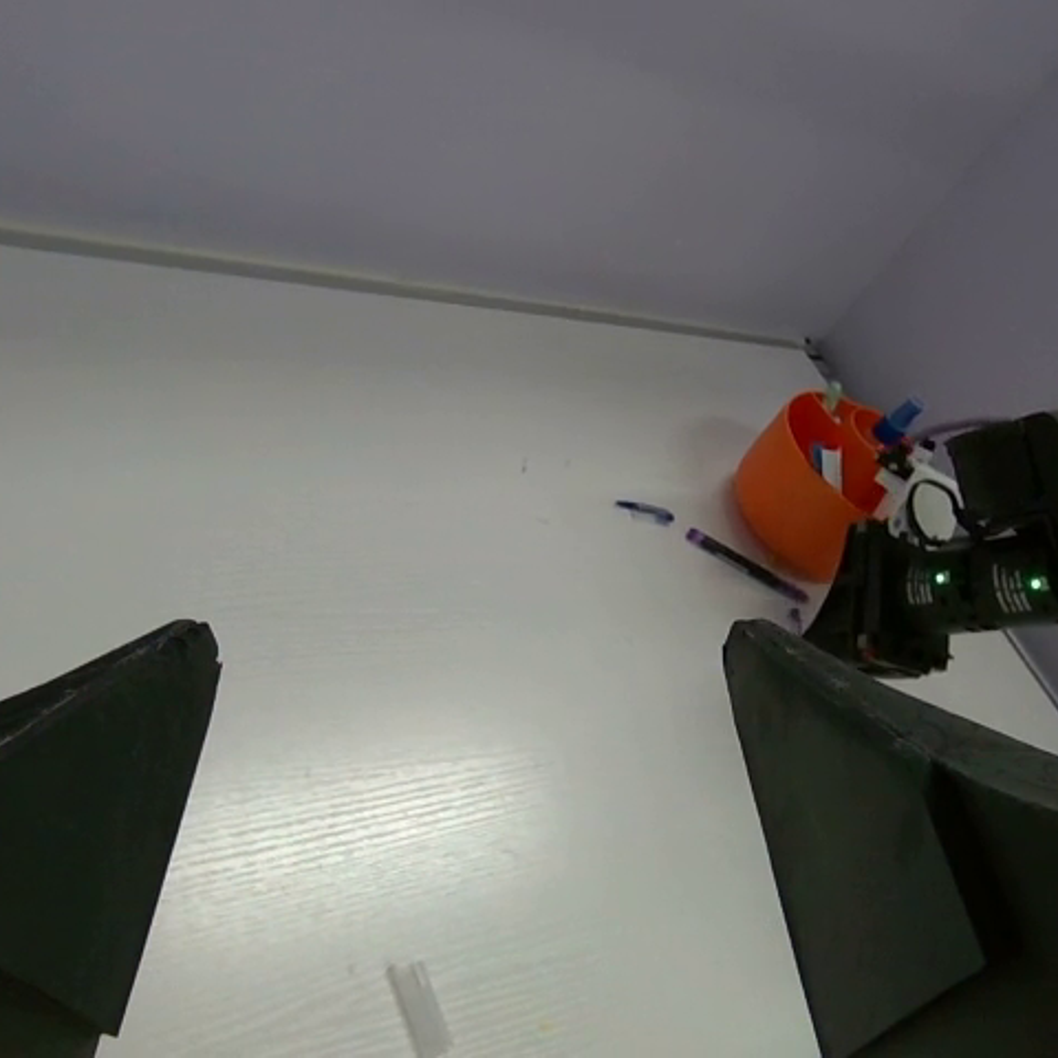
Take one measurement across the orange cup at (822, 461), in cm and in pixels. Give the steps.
Physical size: about 13.5 cm
Edge pixels: (767, 550), (858, 404)
Size in pixels = sqrt((858 - 767)^2 + (550 - 404)^2) = 172 px
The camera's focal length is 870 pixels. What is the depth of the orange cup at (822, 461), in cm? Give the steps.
Depth = focal length * physical size / size in pixels = 870 * 13.5 / 172 = 68.3 cm
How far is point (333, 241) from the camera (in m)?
0.717
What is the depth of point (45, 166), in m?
0.593
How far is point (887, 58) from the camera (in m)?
0.736
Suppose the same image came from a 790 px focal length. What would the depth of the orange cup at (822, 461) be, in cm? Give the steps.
Depth = focal length * physical size / size in pixels = 790 * 13.5 / 172 = 62.0 cm
